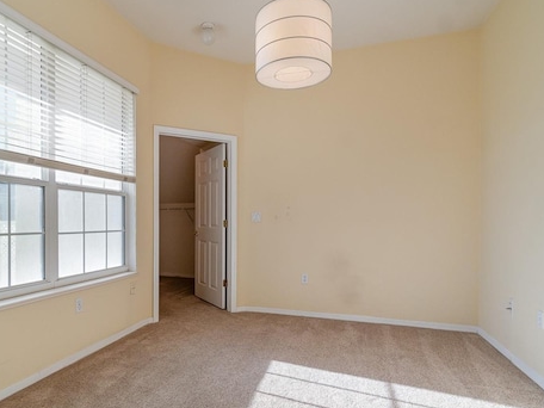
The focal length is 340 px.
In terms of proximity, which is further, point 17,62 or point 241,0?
point 241,0

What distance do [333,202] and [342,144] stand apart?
66cm

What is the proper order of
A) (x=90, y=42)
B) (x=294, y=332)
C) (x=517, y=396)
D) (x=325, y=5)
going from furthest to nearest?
(x=294, y=332) > (x=90, y=42) > (x=517, y=396) > (x=325, y=5)

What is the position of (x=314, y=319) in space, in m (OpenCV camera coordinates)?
(0.47, 1.34, 3.89)

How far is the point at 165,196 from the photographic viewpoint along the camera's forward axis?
658 centimetres

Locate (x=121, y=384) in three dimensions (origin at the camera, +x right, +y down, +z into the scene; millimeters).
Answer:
(-1034, 1236, 2158)

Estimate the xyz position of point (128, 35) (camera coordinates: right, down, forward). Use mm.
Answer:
(-1418, -1645, 3271)

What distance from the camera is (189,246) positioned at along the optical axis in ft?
21.5

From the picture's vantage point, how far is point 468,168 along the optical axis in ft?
12.0

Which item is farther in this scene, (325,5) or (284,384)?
(284,384)

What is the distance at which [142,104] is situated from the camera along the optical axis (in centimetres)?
346

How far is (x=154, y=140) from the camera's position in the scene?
3.61 m

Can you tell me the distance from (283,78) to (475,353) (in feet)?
9.12

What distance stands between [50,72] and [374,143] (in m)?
3.14

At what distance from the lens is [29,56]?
223cm

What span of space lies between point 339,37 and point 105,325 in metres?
3.70

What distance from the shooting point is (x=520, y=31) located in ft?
9.44

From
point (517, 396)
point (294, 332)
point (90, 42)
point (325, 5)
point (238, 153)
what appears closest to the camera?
point (325, 5)

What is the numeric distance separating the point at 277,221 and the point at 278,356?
1.71 meters

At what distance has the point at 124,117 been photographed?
3242mm

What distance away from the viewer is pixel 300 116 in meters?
4.10

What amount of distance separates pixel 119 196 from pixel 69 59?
4.06 ft
